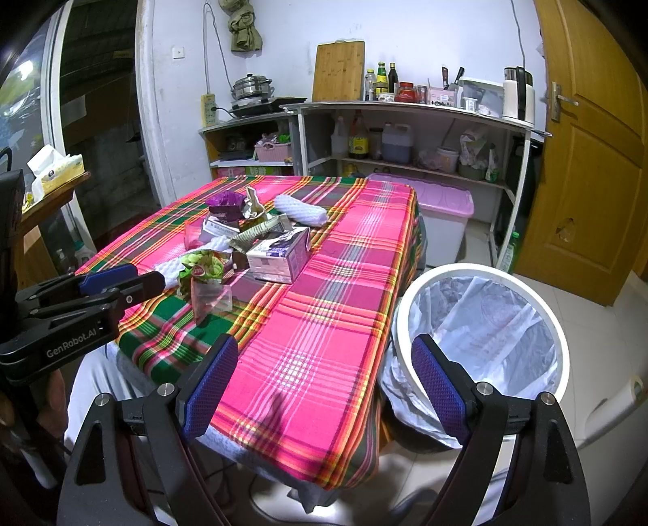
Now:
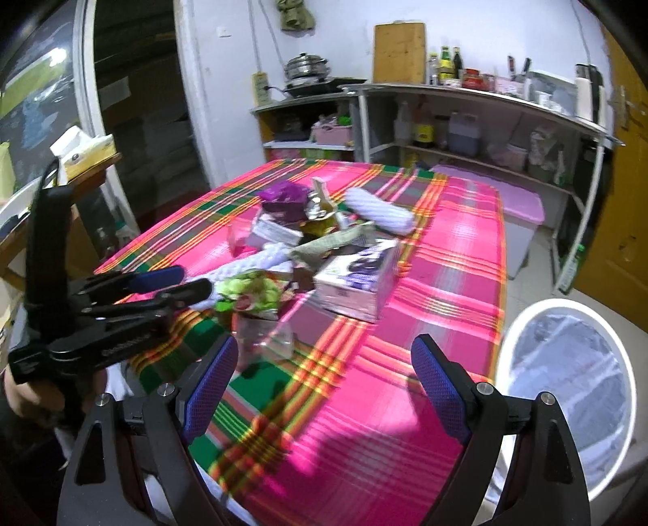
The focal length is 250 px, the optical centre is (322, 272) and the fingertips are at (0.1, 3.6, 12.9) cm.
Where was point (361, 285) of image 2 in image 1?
[277, 254]
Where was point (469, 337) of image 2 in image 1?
[366, 288]
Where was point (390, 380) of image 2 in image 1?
[303, 317]
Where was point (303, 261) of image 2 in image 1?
[239, 247]
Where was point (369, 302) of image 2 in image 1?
[283, 265]
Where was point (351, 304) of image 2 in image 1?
[272, 270]
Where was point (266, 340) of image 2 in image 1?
[215, 302]
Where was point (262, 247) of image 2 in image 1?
[210, 240]
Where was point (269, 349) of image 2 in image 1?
[216, 308]
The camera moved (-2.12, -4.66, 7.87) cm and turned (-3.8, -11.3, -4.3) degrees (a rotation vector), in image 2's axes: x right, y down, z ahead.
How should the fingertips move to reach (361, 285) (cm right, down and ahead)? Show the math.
Match in image 1: (277, 254)
Lens distortion: small
Corrected for the turn = (277, 254) rotated by (3.8, 11.3, 4.3) degrees = (329, 236)
Disparity in y = 236 - 285 = -49 px
Pixels from centre = 236 - 272 = -36 px
Depth = (focal length * move down - pixels from centre * move ahead) / disparity = (250 * (-4.66) - (-36) * 7.87) / (-49) = (-1165 - (-283.32)) / (-49) = -881.68 / (-49) = 18.0 cm
Right of the camera = (x - centre x) * depth / focal length = (361 - 322) * 18.0 / 250 = 2.8 cm
Down from the camera = (y - centre y) * depth / focal length = (285 - 272) * 18.0 / 250 = 0.9 cm
Offset = (right, down, depth) - fingertips = (2.8, 0.9, 18.0) - (0.1, 3.6, 12.9) = (2.7, -2.7, 5.1) cm
Between the fingers? no
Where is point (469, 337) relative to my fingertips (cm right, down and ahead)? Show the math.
Match in image 1: (366, 288)
Lens distortion: too large to triangulate
Depth ≈ 16.9 cm
Right of the camera ≈ 11.7 cm
Down from the camera ≈ 5.2 cm
Offset = (right, down, depth) - fingertips = (11.7, 5.2, 16.9) - (0.1, 3.6, 12.9) = (11.6, 1.6, 4.0) cm
Between the fingers? no
